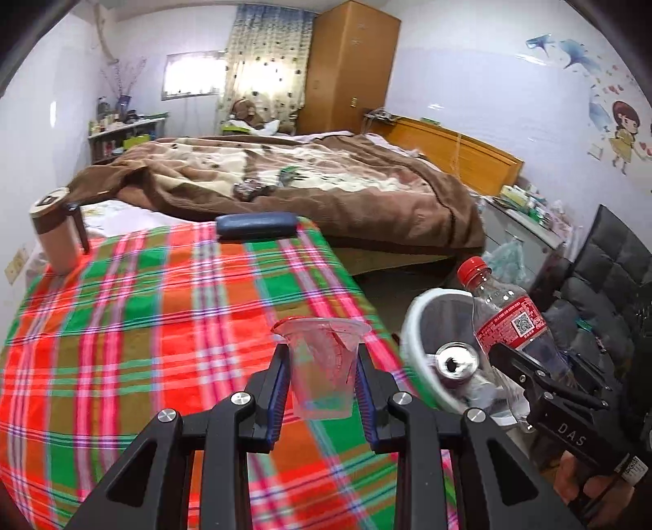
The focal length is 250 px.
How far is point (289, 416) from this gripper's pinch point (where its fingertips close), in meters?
0.107

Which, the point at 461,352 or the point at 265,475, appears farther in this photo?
the point at 461,352

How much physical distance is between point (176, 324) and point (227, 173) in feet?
2.378

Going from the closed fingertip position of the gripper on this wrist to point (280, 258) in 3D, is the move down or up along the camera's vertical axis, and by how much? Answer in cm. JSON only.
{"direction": "up", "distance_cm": 7.6}

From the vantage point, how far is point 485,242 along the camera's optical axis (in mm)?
933

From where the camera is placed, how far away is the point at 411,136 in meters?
1.567

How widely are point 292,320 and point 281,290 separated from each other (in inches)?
8.83

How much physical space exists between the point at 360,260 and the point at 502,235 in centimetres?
66.0

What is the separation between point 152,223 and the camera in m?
0.520

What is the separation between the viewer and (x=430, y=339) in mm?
391

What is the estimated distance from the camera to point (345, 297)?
1.069 ft

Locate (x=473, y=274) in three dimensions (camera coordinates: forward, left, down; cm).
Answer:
(18.8, -13.0, -1.0)

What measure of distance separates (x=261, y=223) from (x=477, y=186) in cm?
136.1

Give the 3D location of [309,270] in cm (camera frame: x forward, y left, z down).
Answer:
(35.7, 1.9, -2.3)

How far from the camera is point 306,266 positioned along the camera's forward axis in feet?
1.188

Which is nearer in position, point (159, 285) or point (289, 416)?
point (289, 416)

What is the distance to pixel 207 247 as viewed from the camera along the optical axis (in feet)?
1.200

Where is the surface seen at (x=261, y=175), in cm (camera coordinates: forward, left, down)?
(89.0, 24.0, -42.9)

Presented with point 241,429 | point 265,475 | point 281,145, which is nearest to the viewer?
point 241,429

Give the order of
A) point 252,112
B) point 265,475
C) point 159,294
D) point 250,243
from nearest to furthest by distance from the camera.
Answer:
point 265,475
point 159,294
point 250,243
point 252,112

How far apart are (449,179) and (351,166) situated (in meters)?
0.518

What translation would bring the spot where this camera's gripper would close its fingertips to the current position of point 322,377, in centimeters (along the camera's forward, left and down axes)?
(-3.6, 0.0, 0.1)

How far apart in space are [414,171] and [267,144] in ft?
3.402

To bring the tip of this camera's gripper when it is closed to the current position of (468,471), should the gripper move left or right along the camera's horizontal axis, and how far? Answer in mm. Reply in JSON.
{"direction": "right", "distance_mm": 42}

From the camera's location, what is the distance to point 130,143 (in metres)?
1.418

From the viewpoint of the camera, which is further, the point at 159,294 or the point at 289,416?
the point at 159,294

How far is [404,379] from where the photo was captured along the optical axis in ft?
0.787
